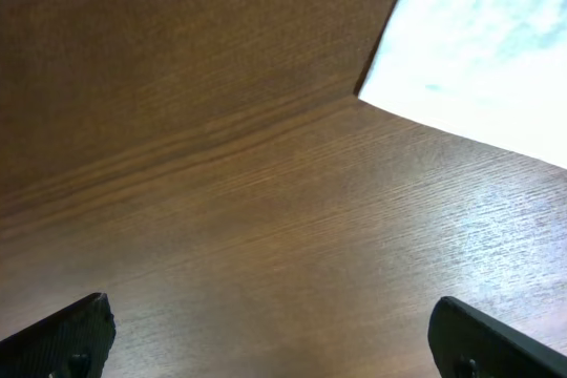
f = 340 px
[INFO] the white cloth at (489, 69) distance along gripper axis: 17 cm
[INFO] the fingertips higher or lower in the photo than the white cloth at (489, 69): Lower
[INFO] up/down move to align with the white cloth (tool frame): 5 cm up
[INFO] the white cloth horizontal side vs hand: Right
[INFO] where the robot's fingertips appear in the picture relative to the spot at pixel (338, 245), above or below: Below
